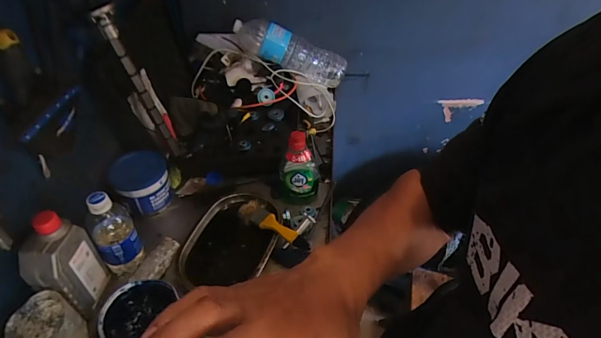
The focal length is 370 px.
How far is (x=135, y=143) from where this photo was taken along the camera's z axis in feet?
2.33

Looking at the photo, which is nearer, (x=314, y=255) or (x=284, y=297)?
(x=284, y=297)

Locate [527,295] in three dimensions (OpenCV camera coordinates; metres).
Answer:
(0.127, 0.071, 0.205)

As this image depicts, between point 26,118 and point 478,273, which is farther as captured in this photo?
point 26,118

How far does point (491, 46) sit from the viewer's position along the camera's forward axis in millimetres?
984

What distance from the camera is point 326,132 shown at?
0.90 meters

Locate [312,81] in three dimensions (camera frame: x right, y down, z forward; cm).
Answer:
(3.2, -23.5, 98.1)

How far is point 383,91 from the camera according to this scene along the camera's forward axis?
42.40 inches

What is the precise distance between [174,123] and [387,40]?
0.63m

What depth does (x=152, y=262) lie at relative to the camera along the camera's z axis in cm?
60.4

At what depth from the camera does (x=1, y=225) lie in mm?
447

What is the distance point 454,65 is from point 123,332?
99.2cm

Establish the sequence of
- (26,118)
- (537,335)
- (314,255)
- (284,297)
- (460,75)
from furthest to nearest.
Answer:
(460,75) → (26,118) → (314,255) → (284,297) → (537,335)

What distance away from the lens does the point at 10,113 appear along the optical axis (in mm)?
459

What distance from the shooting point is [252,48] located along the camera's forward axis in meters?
0.99

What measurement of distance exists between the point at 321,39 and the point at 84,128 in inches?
24.26

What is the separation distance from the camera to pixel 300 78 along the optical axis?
3.254 ft

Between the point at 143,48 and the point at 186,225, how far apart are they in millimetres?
422

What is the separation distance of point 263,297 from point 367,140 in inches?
39.46

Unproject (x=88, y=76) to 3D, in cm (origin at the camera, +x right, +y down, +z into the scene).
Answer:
(-33.9, -14.9, 58.6)

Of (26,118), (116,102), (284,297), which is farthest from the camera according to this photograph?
(116,102)

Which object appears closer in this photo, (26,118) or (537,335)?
(537,335)

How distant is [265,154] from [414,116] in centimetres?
57.5
